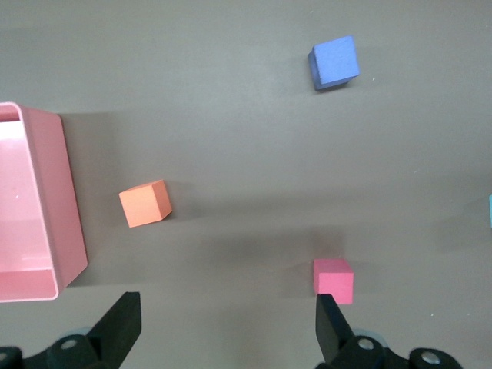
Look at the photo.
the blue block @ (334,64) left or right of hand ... Right
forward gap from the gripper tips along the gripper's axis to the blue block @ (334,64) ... 30.3cm
